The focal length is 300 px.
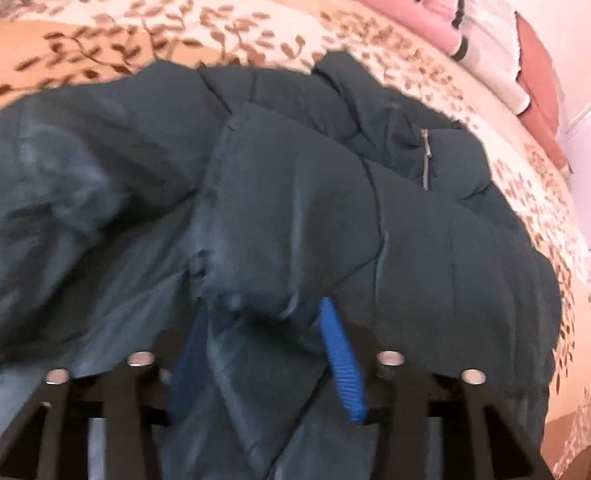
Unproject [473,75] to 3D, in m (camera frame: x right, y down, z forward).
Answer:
(0.560, -0.488, 0.670)

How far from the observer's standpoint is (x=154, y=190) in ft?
0.452

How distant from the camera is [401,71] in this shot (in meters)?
0.403

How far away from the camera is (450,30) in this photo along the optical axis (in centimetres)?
59.9

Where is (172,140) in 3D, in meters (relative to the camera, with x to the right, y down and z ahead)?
(-0.072, -0.059, 0.156)

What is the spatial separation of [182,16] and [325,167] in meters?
0.304

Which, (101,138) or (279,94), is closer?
(101,138)

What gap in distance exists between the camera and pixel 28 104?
0.390ft

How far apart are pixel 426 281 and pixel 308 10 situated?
0.483 m

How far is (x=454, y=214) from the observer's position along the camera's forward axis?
0.228m

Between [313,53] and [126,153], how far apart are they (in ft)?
0.969

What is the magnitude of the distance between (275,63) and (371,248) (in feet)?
0.777

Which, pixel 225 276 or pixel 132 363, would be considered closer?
pixel 132 363

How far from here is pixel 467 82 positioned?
584 mm

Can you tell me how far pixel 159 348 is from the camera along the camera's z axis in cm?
7.7

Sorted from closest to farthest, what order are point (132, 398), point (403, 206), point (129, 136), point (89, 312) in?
point (132, 398), point (89, 312), point (129, 136), point (403, 206)

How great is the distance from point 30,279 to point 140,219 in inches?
2.56

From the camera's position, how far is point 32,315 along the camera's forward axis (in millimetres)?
90

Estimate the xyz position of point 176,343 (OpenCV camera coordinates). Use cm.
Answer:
(-3.5, 3.2, 8.0)

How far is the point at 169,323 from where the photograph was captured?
121 millimetres

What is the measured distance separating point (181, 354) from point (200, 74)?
0.199 meters

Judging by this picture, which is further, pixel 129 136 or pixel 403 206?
pixel 403 206

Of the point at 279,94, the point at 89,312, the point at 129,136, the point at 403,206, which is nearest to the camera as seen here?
the point at 89,312
